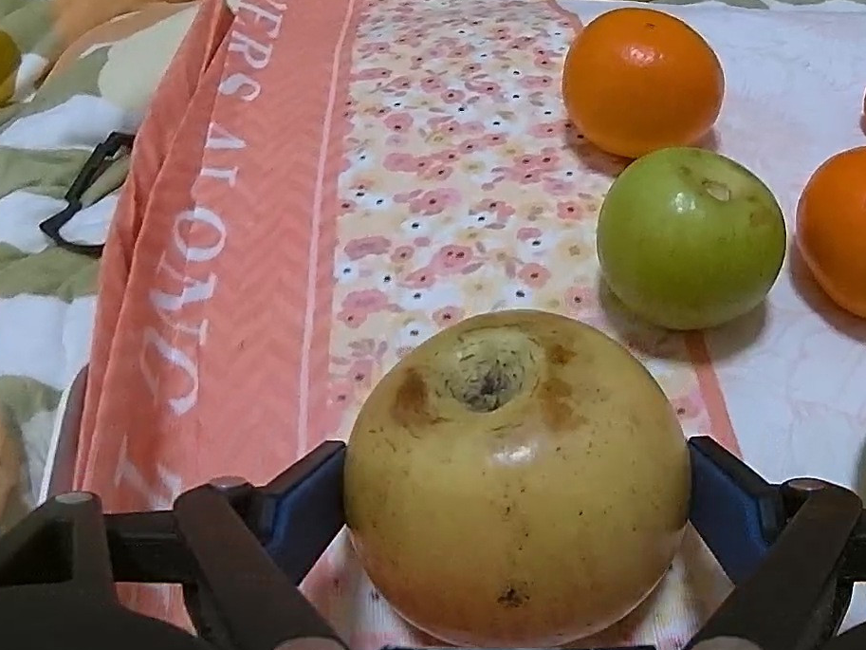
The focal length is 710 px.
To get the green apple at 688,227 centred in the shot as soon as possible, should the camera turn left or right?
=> right
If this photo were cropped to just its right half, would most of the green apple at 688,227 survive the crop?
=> yes
